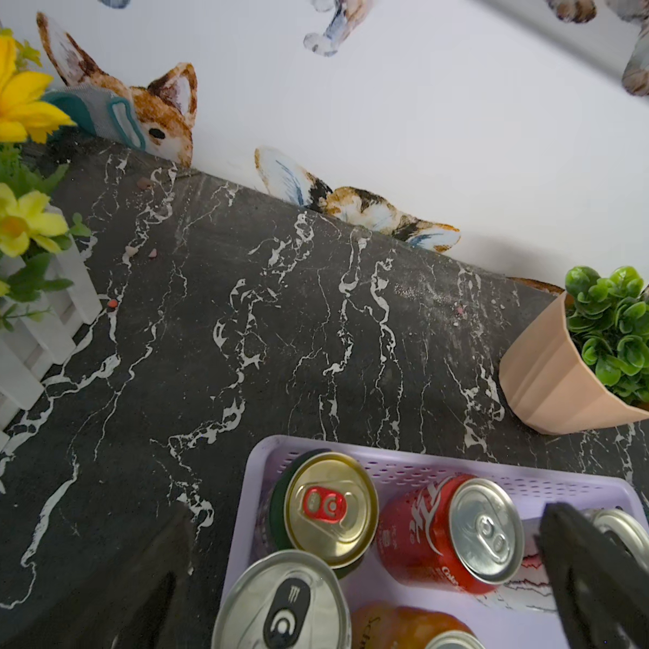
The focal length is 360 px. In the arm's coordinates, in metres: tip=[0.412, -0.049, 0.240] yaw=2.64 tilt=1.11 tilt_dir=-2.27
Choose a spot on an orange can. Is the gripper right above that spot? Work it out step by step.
Orange can: at (384, 625)
Going straight down, the gripper lands at: (294, 550)
Offset right in the picture ≈ 0.072 m
Offset up in the picture ≈ -0.031 m
Picture right, in the arm's axes = (cos(yaw), sin(yaw)) = (cos(2.64), sin(2.64)) = (-0.877, 0.481)
Picture up, in the arm's axes = (-sin(yaw), cos(yaw)) = (-0.481, -0.877)
Move = offset right · picture right + offset up · picture up = 0.072 · (-0.877, 0.481) + (-0.031) · (-0.481, -0.877) = (-0.048, 0.062) m
New position = tip + move = (0.412, -0.049) + (-0.048, 0.062) = (0.364, 0.013) m
Length of the move = √((-0.048)² + 0.062²) = 0.078 m
Lined up (within 0.02 m)? 0.078 ≥ 0.02, so no
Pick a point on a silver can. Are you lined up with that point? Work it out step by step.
Silver can: at (283, 607)
Going straight down, the gripper lands at: (294, 550)
Offset right in the picture ≈ -0.003 m
Offset up in the picture ≈ -0.020 m
Picture right, in the arm's axes = (cos(yaw), sin(yaw)) = (cos(2.64), sin(2.64)) = (-0.877, 0.481)
Picture up, in the arm's axes = (-sin(yaw), cos(yaw)) = (-0.481, -0.877)
Move = offset right · picture right + offset up · picture up = -0.003 · (-0.877, 0.481) + (-0.020) · (-0.481, -0.877) = (0.012, 0.016) m
New position = tip + move = (0.412, -0.049) + (0.012, 0.016) = (0.424, -0.033) m
Length of the move = √(0.012² + 0.016²) = 0.02000 m
Lined up (within 0.02 m)? 0.02000 ≥ 0.02, so no
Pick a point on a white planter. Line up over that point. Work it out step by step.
White planter: at (20, 363)
Going straight down, the gripper lands at: (294, 550)
Offset right in the picture ≈ -0.179 m
Offset up in the picture ≈ 0.102 m
Picture right, in the arm's axes = (cos(yaw), sin(yaw)) = (cos(2.64), sin(2.64)) = (-0.877, 0.481)
Picture up, in the arm's axes = (-sin(yaw), cos(yaw)) = (-0.481, -0.877)
Move = offset right · picture right + offset up · picture up = -0.179 · (-0.877, 0.481) + 0.102 · (-0.481, -0.877) = (0.108, -0.176) m
New position = tip + move = (0.412, -0.049) + (0.108, -0.176) = (0.520, -0.225) m
Length of the move = √(0.108² + (-0.176)²) = 0.206 m
Already lined up (within 0.02 m)? 0.206 ≥ 0.02, so no
